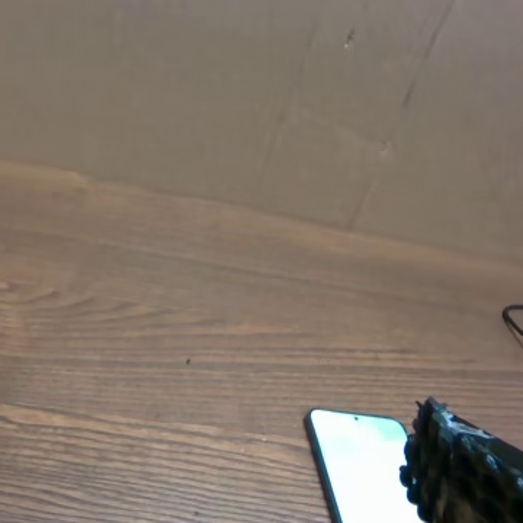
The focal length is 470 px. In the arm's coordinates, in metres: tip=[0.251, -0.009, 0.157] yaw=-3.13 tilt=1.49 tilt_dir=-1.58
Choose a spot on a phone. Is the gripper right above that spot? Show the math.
Phone: at (358, 440)
Where the gripper would land: below the image
Gap right in the image: about 0.158 m
Gap up in the image: about 0.149 m
Image right, in the arm's axes = (cos(yaw), sin(yaw)) = (cos(-3.13), sin(-3.13)) = (-1.000, -0.012)
Image up, in the arm's axes = (-sin(yaw), cos(yaw)) = (0.012, -1.000)
Move = gap right * image right + gap up * image up = 0.158 * (-1.000, -0.012) + 0.149 * (0.012, -1.000) = (-0.156, -0.151) m
Goal = tip + move = (0.251, -0.009) + (-0.156, -0.151) = (0.095, -0.160) m
Distance to move = sqrt((-0.156)^2 + (-0.151)^2) = 0.217 m
Lined up (within 0.02 m)? 0.217 >= 0.02, so no
